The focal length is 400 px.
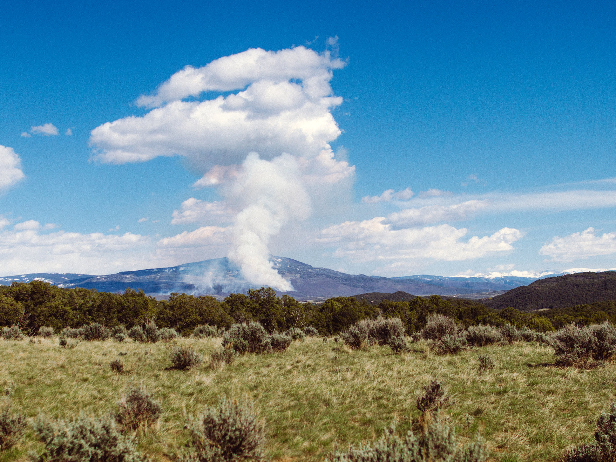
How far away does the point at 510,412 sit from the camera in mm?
9126

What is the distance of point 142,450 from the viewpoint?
22.3 ft

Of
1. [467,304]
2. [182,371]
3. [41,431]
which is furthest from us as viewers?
[467,304]

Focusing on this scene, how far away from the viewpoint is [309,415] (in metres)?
9.00

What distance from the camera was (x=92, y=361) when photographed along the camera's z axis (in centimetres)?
1487

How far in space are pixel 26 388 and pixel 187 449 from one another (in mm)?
7232

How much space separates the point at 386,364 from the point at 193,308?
31.5m

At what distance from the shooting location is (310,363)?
14869 millimetres

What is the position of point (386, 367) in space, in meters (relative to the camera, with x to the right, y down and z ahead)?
(2.53, 4.61, 13.85)

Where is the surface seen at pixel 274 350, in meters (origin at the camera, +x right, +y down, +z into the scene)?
(-1.59, 5.42, 17.97)

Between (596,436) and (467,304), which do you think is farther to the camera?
(467,304)

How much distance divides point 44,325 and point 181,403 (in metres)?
38.4

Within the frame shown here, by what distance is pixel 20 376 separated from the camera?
38.8 feet

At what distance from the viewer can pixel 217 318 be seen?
142 feet

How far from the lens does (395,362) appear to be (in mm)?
14593

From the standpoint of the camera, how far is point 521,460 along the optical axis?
6.80 m

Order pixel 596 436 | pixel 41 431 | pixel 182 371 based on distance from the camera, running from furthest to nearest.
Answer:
pixel 182 371 > pixel 596 436 > pixel 41 431

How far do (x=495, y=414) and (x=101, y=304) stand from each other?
41.4 meters

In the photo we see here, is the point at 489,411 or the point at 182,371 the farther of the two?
the point at 182,371

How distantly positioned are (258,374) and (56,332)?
109 ft

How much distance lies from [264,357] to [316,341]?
5.99 m

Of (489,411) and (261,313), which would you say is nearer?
(489,411)

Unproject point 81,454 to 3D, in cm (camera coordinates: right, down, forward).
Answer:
(-294, 292, 492)
